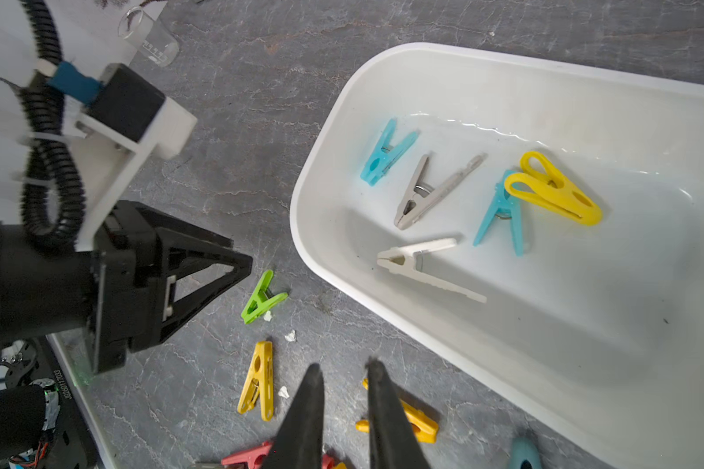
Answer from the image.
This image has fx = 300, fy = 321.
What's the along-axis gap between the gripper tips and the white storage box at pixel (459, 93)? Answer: 170mm.
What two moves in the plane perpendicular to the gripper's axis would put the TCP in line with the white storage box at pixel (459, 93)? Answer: 86mm to the right, then 63mm up.
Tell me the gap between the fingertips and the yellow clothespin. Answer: 172mm.
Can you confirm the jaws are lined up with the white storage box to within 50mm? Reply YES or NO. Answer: NO.
